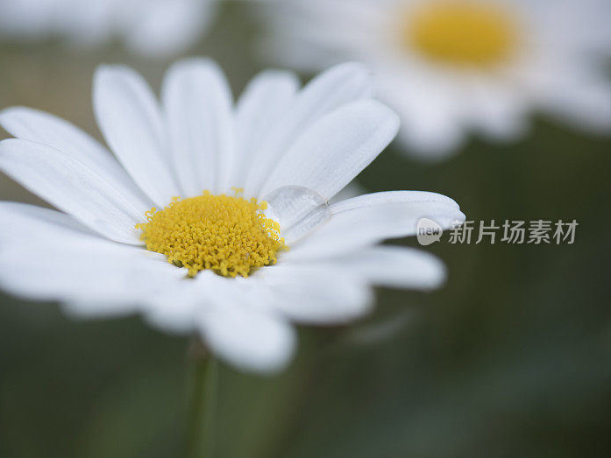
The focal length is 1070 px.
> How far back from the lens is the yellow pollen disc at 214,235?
10 centimeters
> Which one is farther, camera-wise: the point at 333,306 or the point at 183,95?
The point at 183,95
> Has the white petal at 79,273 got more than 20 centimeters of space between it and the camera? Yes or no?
No
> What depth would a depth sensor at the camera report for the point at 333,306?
8 centimeters
